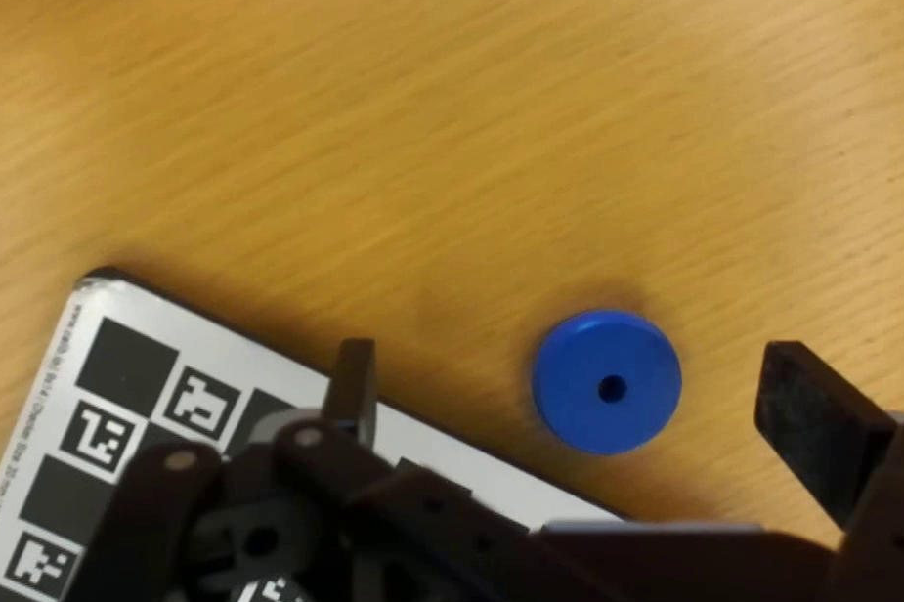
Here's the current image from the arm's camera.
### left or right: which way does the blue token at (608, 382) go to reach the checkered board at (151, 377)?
left

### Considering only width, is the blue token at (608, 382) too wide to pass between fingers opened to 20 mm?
yes

